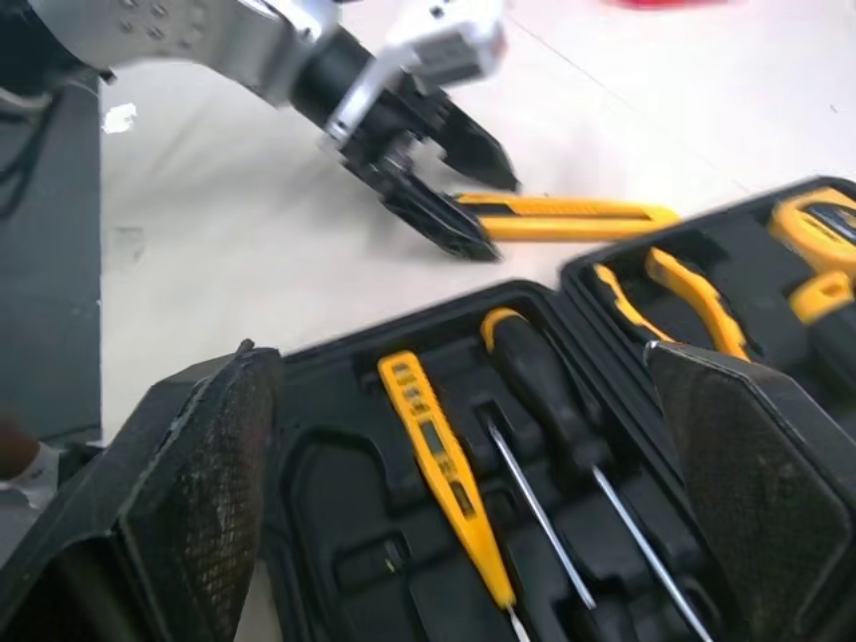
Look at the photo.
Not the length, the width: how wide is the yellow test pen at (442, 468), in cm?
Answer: 1.6 centimeters
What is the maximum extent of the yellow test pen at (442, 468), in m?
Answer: 0.111 meters
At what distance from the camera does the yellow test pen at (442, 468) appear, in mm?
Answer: 203 millimeters
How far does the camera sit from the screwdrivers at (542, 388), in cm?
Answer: 21.7 centimeters
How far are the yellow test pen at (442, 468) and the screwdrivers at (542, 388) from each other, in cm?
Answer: 5.3 centimeters
